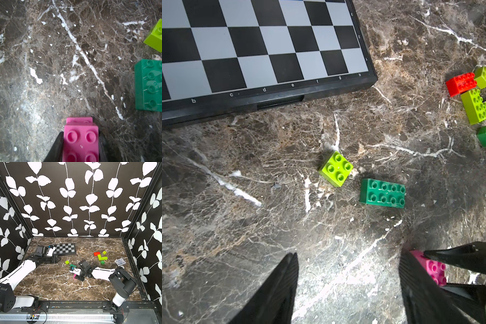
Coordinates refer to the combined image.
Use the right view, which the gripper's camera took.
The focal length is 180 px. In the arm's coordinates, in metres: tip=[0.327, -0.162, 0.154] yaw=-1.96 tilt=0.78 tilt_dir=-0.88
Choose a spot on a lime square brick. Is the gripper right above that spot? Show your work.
Lime square brick: pixel (335, 168)
Going straight down, the gripper lands at: (297, 224)
Gap right in the image ≈ 0.041 m
Gap up in the image ≈ 0.062 m
Image right, in the arm's axes = (cos(yaw), sin(yaw)) = (cos(-1.96), sin(-1.96)) = (-0.379, -0.925)
Image up, in the arm's axes = (-sin(yaw), cos(yaw)) = (0.925, -0.379)
Move = gap right · image right + gap up · image up = 0.041 · (-0.379, -0.925) + 0.062 · (0.925, -0.379) = (0.042, -0.061) m
Target = tip + move = (0.327, -0.162) + (0.042, -0.061) = (0.369, -0.223) m
Length of the move = √(0.042² + (-0.061)²) = 0.074 m
Lined up (within 0.02 m)? 0.074 ≥ 0.02, so no
